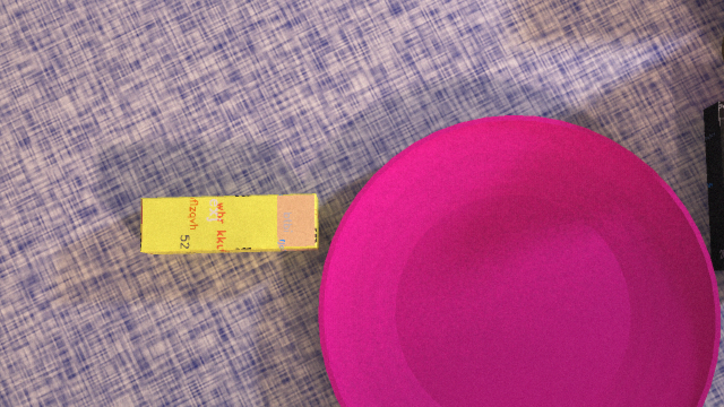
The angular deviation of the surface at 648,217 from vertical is 66 degrees.
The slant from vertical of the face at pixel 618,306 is 90 degrees.
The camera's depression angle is 83 degrees.
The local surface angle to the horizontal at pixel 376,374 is 21 degrees.
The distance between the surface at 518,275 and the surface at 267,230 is 15.2 cm.
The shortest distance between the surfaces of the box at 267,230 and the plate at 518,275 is 0.7 cm.
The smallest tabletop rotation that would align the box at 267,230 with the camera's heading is 88 degrees.
